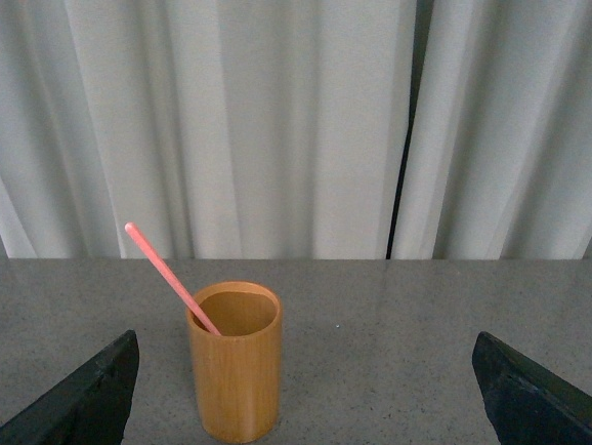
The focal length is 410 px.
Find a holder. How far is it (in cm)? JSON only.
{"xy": [235, 365], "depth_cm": 32.4}
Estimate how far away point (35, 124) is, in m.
0.575
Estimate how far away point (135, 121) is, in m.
0.553
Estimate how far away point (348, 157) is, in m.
0.569
